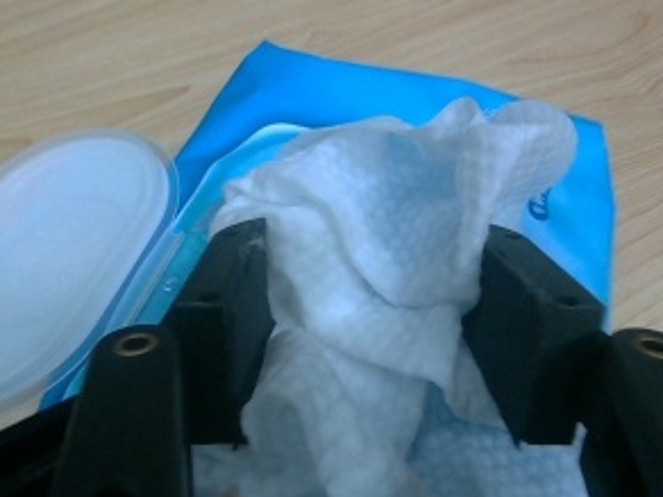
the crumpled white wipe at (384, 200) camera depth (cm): 10.6
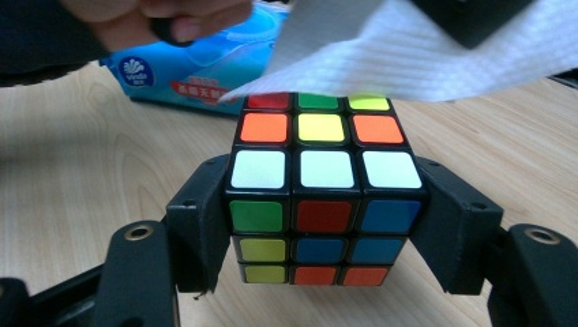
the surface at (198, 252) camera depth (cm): 6.6
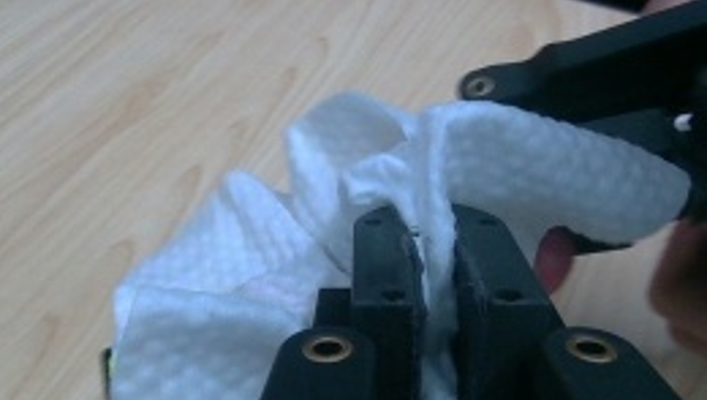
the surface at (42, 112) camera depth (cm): 31.3
